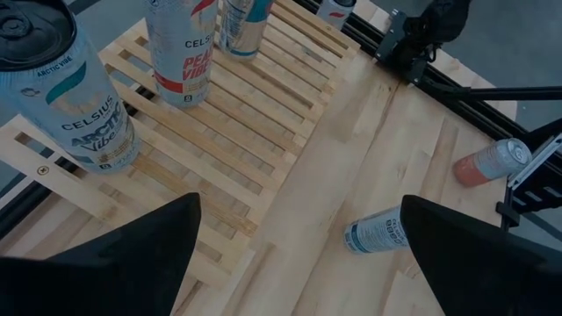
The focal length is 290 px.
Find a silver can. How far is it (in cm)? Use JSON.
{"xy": [373, 235], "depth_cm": 41.1}
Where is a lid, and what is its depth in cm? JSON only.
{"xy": [38, 23], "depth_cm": 14.6}
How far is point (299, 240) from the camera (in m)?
0.473
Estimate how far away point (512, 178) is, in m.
0.670
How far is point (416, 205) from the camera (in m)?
0.098
